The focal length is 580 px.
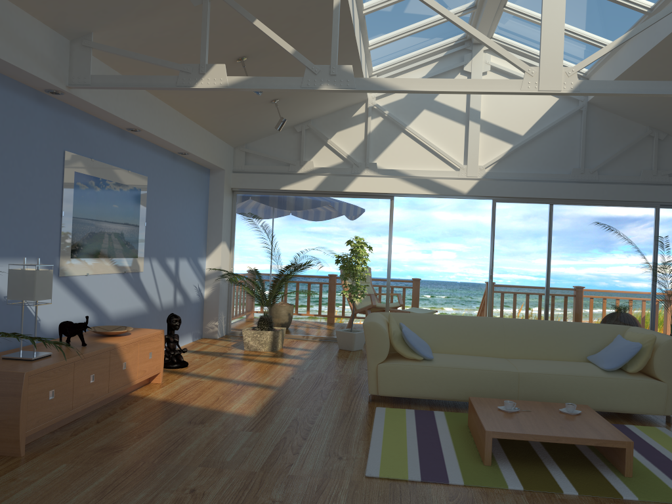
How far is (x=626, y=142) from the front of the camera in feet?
24.3

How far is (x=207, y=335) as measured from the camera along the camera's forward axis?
758cm

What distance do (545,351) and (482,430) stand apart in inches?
75.1

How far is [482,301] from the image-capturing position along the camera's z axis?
10.1 metres

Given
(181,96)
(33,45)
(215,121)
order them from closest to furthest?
(33,45)
(181,96)
(215,121)

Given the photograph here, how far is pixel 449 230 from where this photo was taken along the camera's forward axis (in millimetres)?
14128

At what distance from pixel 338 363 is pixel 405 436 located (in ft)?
8.23

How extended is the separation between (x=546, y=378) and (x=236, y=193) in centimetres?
495

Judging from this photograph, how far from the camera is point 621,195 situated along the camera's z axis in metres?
7.32

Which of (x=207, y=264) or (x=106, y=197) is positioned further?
(x=207, y=264)

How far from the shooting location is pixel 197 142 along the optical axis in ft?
21.4

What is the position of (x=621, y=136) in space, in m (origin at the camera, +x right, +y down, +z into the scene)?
(3.64, -1.48, 7.42)

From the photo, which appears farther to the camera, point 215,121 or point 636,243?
point 636,243

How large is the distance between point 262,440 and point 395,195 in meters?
4.66

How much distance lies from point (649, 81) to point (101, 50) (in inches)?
140

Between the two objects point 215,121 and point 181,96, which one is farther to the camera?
point 215,121

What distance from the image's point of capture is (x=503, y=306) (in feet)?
24.7

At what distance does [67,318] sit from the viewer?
4462 mm

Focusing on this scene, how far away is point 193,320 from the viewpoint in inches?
284

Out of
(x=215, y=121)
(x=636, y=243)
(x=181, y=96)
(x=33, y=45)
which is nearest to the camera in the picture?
(x=33, y=45)

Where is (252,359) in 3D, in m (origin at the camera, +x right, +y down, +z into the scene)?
(-0.89, 1.15, 6.25)

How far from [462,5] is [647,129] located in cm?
294

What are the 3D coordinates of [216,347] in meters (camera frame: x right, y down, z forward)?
(-1.42, 1.13, 6.90)
